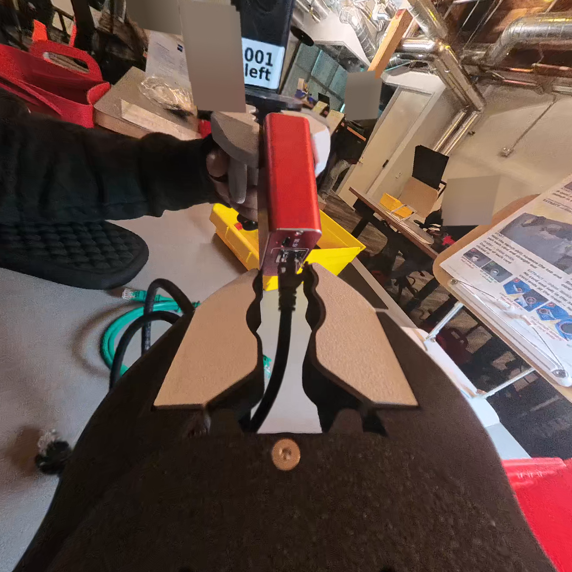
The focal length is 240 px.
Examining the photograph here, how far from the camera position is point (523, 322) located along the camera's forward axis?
38.4 centimetres

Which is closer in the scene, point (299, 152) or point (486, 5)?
point (299, 152)

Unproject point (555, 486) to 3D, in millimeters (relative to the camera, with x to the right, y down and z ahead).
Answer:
(329, 245, 294)

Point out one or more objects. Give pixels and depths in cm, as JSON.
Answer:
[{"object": "switch", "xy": [289, 182], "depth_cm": 10.4}, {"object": "worktop", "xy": [46, 340], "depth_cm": 22.1}]

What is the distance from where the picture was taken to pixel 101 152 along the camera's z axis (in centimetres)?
25.2

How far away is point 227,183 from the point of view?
0.205m

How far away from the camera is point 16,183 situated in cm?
23.9

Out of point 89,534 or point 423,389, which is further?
point 423,389

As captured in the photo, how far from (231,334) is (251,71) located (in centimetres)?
23.5

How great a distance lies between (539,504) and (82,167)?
0.666 m

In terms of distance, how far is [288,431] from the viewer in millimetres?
263

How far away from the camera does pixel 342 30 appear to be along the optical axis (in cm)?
443.3

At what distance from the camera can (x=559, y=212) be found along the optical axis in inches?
16.23

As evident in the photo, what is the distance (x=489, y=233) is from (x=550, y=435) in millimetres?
1915

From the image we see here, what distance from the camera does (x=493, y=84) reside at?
3953 mm

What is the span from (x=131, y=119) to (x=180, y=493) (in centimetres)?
84.6

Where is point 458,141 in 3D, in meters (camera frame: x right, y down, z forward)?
(3.093, -2.601, 4.307)

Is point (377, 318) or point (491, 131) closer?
point (377, 318)
